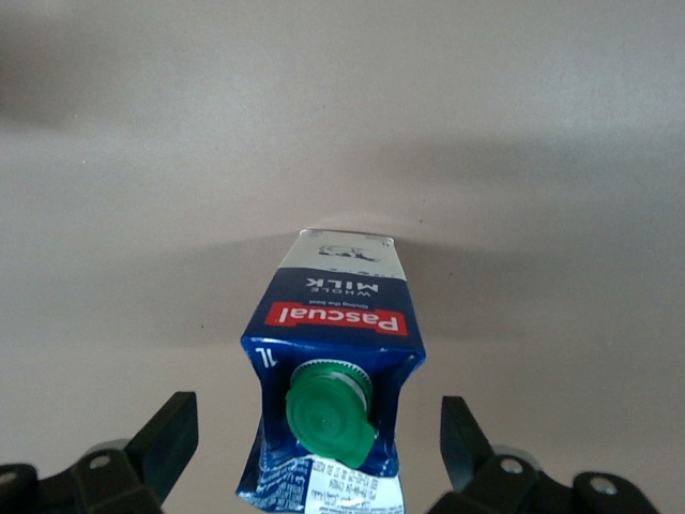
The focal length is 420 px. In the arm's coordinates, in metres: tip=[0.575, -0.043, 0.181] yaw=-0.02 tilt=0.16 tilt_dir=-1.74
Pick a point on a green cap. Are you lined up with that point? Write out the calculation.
Green cap: at (329, 395)
Where the gripper would land: (319, 418)
Gap right in the picture: about 0.006 m
Gap up in the picture: about 0.022 m
Picture right, in the arm's axes = (cos(yaw), sin(yaw)) = (cos(-0.02), sin(-0.02)) = (1.000, -0.020)
Picture up, in the arm's axes = (-sin(yaw), cos(yaw)) = (0.020, 1.000)
Move = gap right * picture right + gap up * picture up = 0.006 * (1.000, -0.020) + 0.022 * (0.020, 1.000) = (0.006, 0.022) m
Goal = tip + move = (0.575, -0.043) + (0.006, 0.022) = (0.581, -0.021) m
Distance to move = sqrt(0.006^2 + 0.022^2) = 0.023 m
Lined up (within 0.02 m)? 0.023 >= 0.02, so no
